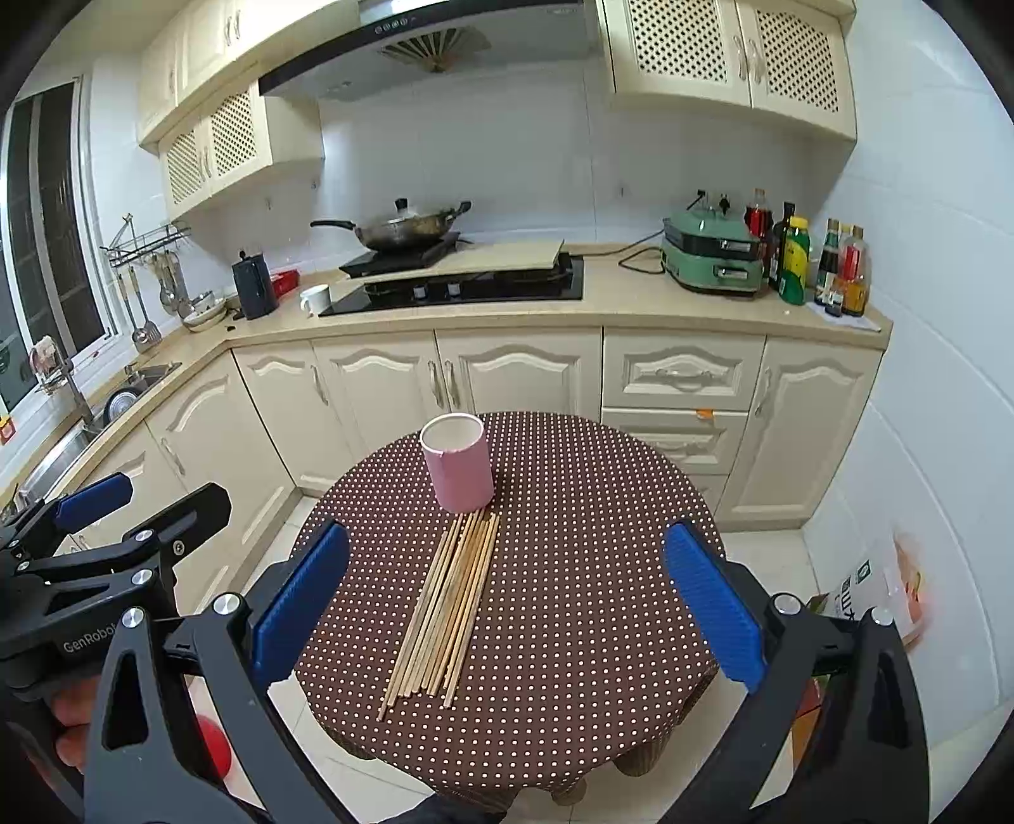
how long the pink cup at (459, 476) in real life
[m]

~0.130 meters

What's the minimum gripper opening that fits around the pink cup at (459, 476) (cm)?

~7.6 centimeters

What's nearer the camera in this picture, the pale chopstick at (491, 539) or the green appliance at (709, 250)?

the pale chopstick

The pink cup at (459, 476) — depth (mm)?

~464 millimeters

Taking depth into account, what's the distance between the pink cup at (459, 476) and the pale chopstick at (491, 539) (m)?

~0.087 meters

